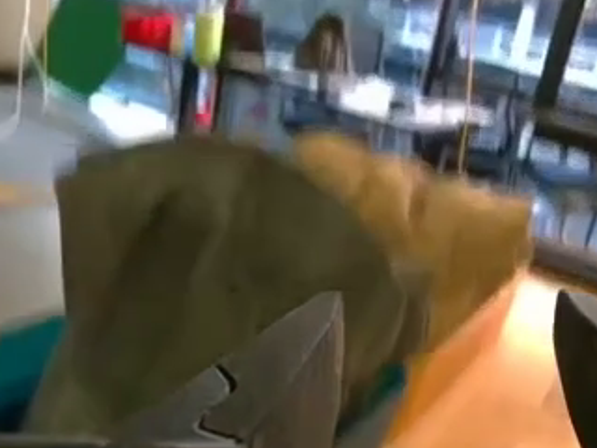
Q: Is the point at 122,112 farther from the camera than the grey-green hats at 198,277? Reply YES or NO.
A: YES
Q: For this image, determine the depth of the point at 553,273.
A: 73 centimeters
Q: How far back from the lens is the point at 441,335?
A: 42 centimeters
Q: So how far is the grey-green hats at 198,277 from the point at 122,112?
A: 457 centimeters
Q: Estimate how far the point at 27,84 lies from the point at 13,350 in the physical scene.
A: 508 centimeters
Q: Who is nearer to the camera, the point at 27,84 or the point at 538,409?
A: the point at 538,409
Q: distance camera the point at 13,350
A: 34 centimeters
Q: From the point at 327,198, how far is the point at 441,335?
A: 18 centimeters
